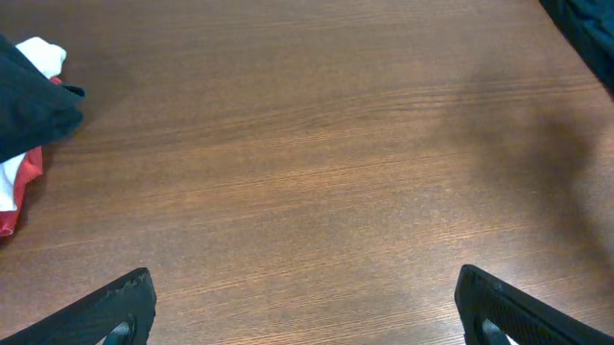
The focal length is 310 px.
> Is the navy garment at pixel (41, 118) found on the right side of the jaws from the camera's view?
No
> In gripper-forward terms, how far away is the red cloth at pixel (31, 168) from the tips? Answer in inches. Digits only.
9.3
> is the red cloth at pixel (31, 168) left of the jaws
Yes
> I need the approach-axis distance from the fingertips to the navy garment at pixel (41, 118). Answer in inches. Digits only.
9.5
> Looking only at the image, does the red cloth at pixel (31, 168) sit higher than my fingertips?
Yes
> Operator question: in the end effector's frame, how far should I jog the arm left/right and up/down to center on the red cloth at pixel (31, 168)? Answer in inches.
left by 12.0, down by 2.9
